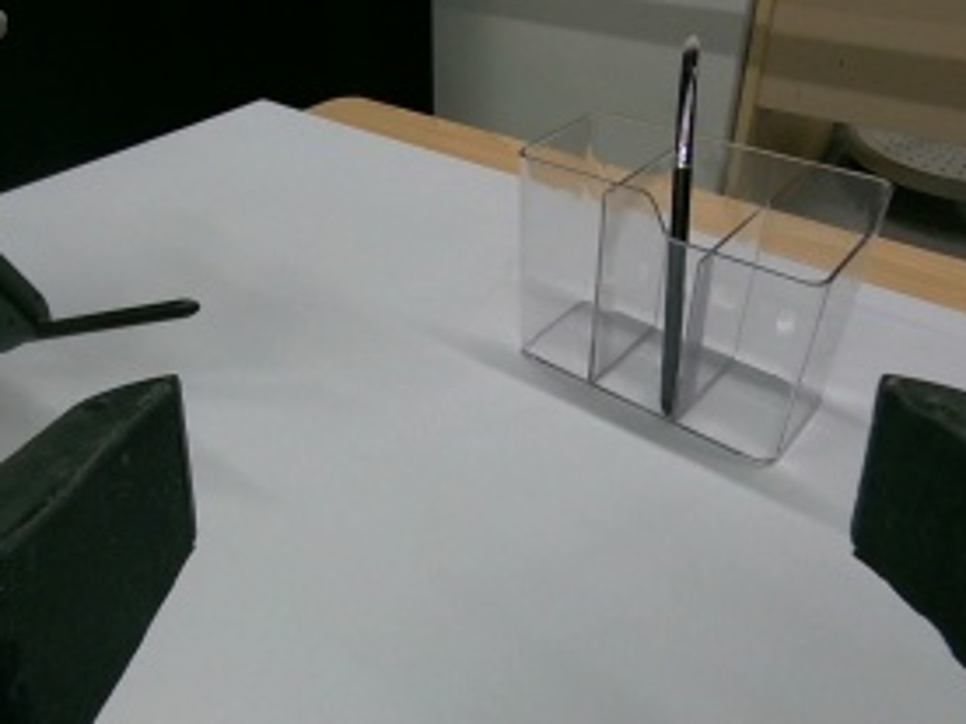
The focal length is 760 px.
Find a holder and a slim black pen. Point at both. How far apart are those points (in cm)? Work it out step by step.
Holder: at (785, 211), depth ≈ 30.1 cm
Slim black pen: at (670, 330), depth ≈ 29.9 cm
Gap across the image ≈ 6.6 cm
Depth gap = 30.1 - 29.9 = 0.2 cm
Straight-line distance = √(gap across the image² + depth gap²) = √(6.6² + 0.2²) = 6.6 cm
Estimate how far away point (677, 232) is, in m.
0.314
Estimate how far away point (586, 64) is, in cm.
159.5
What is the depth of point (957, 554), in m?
0.080
